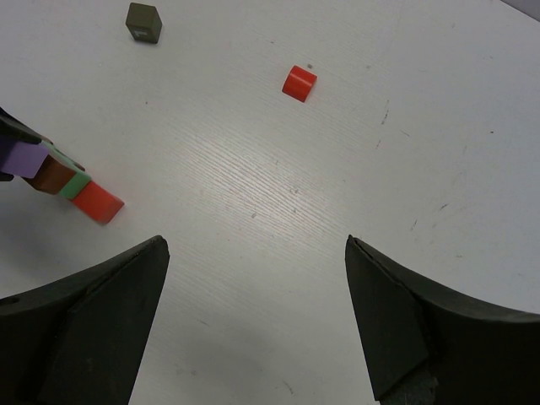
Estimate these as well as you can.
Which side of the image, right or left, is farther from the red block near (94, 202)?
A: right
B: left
A

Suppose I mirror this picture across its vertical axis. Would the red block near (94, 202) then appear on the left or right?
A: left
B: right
B

